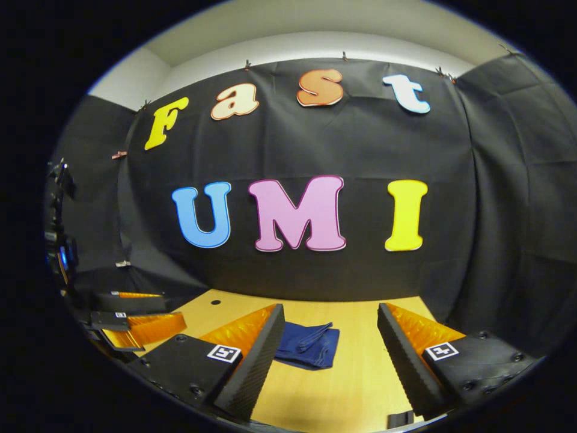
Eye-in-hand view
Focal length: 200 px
the spot at pixel (187, 154) vs the spot at pixel (483, 162) farther: The spot at pixel (187, 154)
the spot at pixel (239, 269) distance to camera: 818 mm
the spot at pixel (434, 136) range from camera: 530 mm
the spot at pixel (308, 90) camera range: 619 mm
the spot at pixel (258, 193) observed depth: 712 mm
